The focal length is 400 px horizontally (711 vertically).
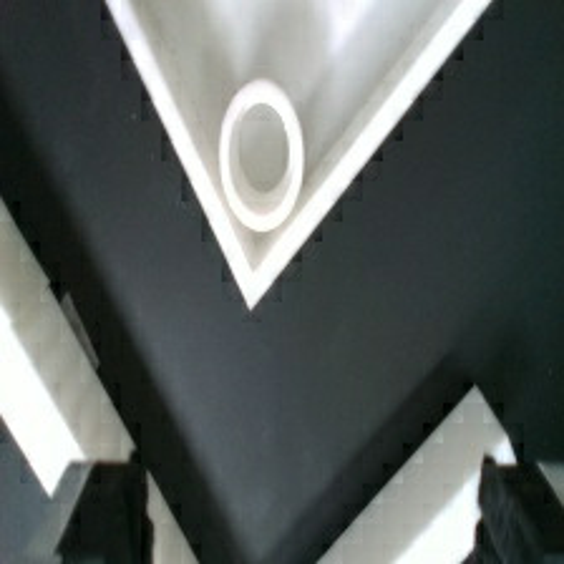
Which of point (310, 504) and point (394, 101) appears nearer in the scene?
point (394, 101)

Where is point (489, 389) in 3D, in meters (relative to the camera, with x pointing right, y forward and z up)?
(0.106, 0.207, -0.033)

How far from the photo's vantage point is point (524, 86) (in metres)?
0.18

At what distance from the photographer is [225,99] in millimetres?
176

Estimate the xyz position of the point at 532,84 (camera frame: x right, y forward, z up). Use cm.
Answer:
(11.3, 18.3, 5.0)

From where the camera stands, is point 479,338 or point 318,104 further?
point 479,338

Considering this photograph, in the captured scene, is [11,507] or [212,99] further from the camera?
[11,507]

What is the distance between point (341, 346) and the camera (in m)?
0.20

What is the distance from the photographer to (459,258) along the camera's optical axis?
195 mm

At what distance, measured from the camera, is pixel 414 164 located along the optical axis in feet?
0.61

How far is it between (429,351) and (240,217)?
0.11 m

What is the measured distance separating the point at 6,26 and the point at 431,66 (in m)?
0.18

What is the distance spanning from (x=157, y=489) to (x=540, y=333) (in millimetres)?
196

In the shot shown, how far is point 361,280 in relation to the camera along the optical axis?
0.639 feet

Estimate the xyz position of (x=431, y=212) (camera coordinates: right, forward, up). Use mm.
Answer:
(70, 191, 17)

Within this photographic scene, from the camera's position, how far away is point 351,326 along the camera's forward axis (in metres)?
0.20

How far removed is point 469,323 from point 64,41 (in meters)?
0.20

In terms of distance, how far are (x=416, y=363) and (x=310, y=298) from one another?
0.06 meters

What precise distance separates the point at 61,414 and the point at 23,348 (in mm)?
21

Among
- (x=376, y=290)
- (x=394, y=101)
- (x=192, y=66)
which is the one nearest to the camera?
(x=394, y=101)

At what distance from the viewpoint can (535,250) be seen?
196 millimetres

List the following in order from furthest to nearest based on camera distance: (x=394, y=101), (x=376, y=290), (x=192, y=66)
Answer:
(x=376, y=290)
(x=192, y=66)
(x=394, y=101)

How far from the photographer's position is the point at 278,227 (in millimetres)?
163
